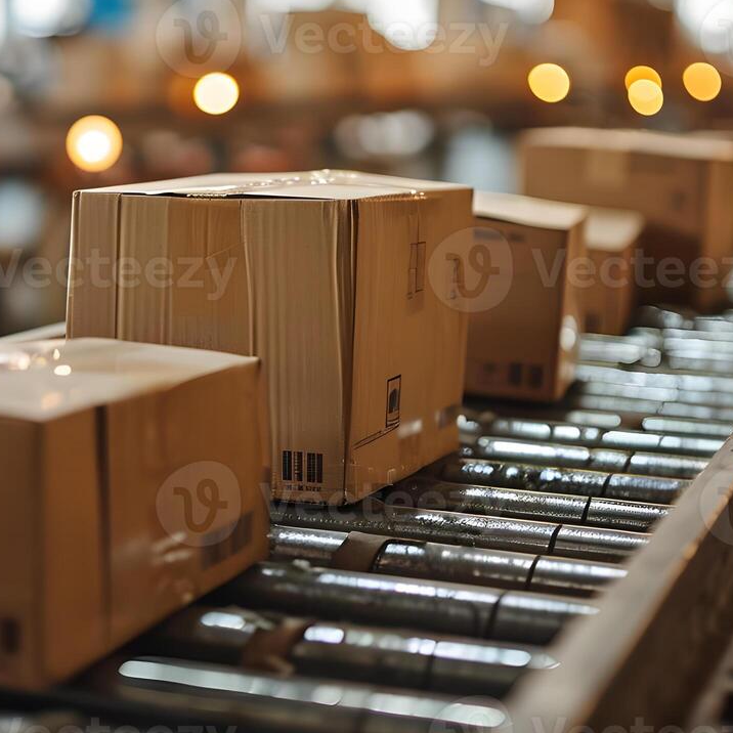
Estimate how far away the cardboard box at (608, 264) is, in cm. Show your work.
Opposite edges: (615, 210), (604, 334)
Physical size ≈ 37.1 cm
Size in pixels = √((615 - 604)² + (334 - 210)²) = 124 px
Focal length ≈ 1410 px
Depth = focal length × physical size / size in pixels = 1410 × 37.1 / 124 = 421.9 cm
